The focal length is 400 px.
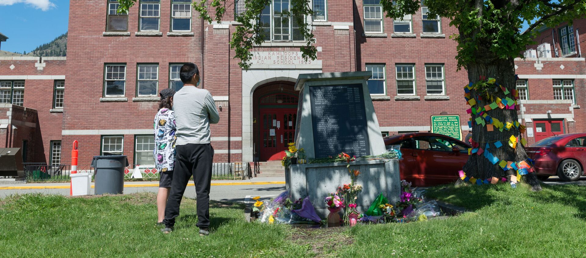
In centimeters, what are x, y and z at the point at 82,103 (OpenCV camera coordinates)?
(-1012, -124, 1912)

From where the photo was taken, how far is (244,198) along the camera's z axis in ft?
32.1

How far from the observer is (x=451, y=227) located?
4438 mm

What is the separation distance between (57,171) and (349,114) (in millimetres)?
17373

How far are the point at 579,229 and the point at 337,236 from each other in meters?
2.55

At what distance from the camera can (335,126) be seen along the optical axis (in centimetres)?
638

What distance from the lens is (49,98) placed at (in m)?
22.2

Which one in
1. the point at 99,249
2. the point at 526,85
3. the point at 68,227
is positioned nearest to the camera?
the point at 99,249

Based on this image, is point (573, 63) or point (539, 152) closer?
point (539, 152)

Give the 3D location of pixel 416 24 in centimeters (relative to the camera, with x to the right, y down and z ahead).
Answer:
(647, -543, 2081)

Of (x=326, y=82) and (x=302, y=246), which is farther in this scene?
(x=326, y=82)

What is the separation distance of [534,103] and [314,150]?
2083cm

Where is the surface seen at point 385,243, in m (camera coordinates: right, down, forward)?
(0.90, 1.12, 3.90)

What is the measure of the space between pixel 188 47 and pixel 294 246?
680 inches

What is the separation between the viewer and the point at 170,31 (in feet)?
64.8

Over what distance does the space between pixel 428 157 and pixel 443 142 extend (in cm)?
68

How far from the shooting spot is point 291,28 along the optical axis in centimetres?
1928

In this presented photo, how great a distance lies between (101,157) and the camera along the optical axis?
28.5ft

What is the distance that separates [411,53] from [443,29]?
7.36ft

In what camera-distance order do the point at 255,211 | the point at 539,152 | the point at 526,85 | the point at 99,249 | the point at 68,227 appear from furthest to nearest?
the point at 526,85 > the point at 539,152 > the point at 255,211 > the point at 68,227 > the point at 99,249

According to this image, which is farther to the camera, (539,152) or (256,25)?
(539,152)

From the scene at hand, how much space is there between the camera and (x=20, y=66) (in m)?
22.5

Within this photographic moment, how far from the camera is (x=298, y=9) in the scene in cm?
1020
